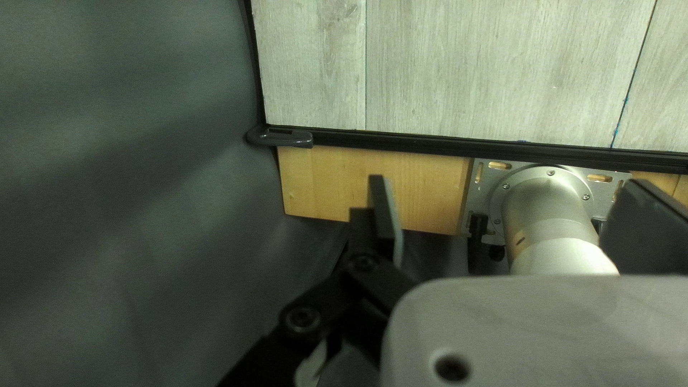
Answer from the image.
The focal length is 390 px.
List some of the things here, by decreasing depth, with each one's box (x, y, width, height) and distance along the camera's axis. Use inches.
1. light wooden board: [278, 147, 194, 88]; 23.4 in
2. gray plastic clip: [246, 125, 67, 23]; 21.8 in
3. light wooden board: [252, 0, 114, 129]; 20.2 in
4. light wooden board: [366, 0, 288, 146]; 17.4 in
5. light wooden board: [615, 0, 73, 152]; 17.0 in
6. gray fabric curtain: [0, 0, 342, 387]; 15.2 in

